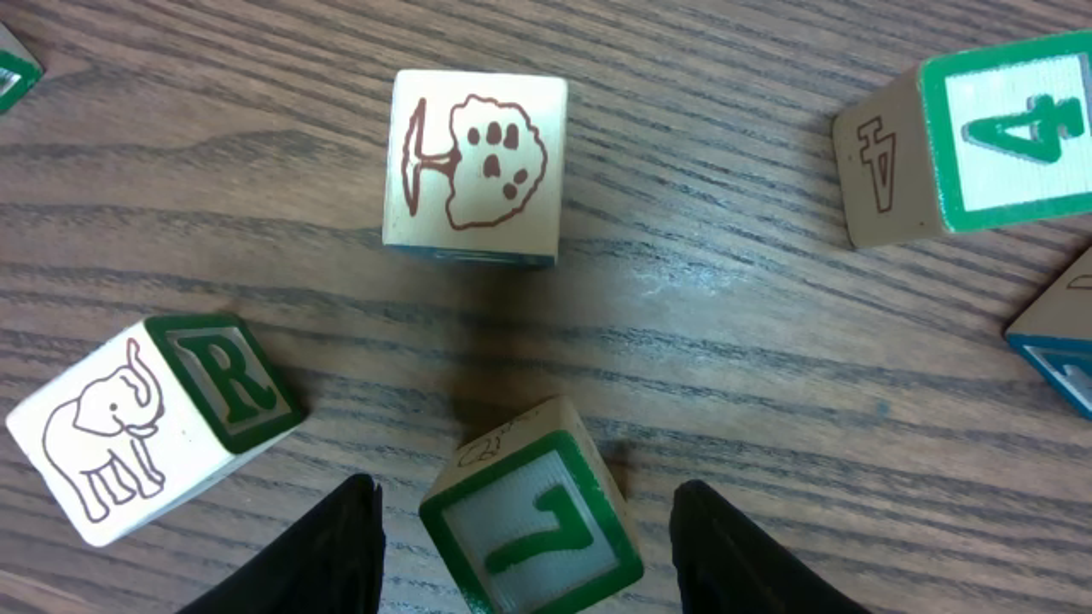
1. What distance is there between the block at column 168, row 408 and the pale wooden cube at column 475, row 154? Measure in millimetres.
roughly 69mm
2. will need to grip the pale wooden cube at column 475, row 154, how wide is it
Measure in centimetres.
roughly 3.0cm
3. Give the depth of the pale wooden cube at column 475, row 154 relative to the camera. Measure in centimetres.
roughly 9.3cm
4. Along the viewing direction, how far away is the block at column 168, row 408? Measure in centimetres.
roughly 9.5cm
